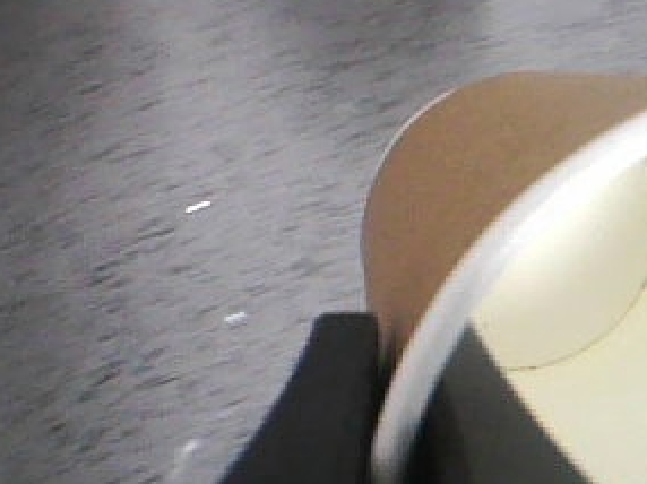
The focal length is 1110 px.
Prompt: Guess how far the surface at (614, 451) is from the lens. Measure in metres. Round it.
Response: 0.17 m.

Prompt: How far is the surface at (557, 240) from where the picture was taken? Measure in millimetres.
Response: 198 mm.

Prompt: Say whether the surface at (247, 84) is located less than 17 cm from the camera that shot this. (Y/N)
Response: N.

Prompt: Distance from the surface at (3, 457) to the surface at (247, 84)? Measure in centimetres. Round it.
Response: 11 cm.

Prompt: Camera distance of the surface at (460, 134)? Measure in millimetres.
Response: 144 mm.

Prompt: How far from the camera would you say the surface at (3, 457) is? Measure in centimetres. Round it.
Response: 29 cm.

